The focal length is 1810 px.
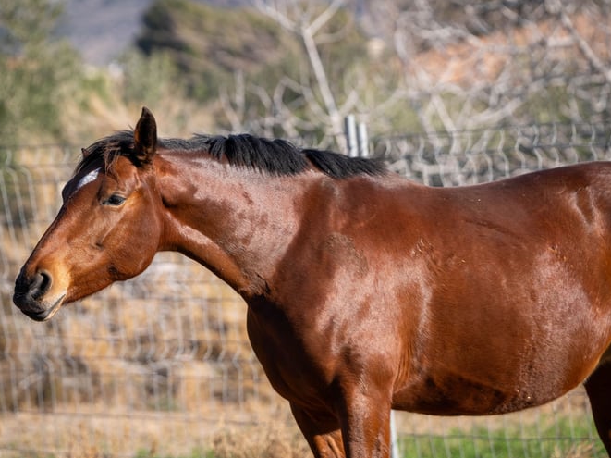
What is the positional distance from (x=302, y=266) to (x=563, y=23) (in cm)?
1417

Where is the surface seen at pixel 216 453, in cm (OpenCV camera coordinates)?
(-59, 149, 1196)

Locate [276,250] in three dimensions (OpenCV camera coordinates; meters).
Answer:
(-0.12, 0.09, 7.73)

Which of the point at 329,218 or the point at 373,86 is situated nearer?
the point at 329,218

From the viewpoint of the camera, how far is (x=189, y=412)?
15.8 metres

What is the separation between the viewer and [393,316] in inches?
298

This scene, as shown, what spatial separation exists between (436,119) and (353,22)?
11262mm

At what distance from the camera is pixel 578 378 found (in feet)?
27.0

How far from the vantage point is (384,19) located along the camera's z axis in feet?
102

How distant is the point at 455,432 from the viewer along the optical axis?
13213 mm

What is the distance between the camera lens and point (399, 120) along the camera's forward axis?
32.1 metres

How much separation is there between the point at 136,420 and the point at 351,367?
835 centimetres

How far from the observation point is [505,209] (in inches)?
323

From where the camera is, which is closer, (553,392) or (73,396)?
(553,392)

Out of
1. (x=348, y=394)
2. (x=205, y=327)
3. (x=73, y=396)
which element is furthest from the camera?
(x=73, y=396)

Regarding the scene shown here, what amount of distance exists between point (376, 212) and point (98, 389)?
8.89m

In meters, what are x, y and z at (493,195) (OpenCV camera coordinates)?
(0.86, -0.15, 8.31)

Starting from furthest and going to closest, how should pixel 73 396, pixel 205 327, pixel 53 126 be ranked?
1. pixel 53 126
2. pixel 73 396
3. pixel 205 327

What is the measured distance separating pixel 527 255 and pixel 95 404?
8951 millimetres

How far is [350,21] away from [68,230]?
30385mm

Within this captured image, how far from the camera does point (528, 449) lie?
12.3m

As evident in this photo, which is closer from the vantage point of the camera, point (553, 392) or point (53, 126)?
point (553, 392)

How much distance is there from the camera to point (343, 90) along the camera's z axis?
3389 centimetres
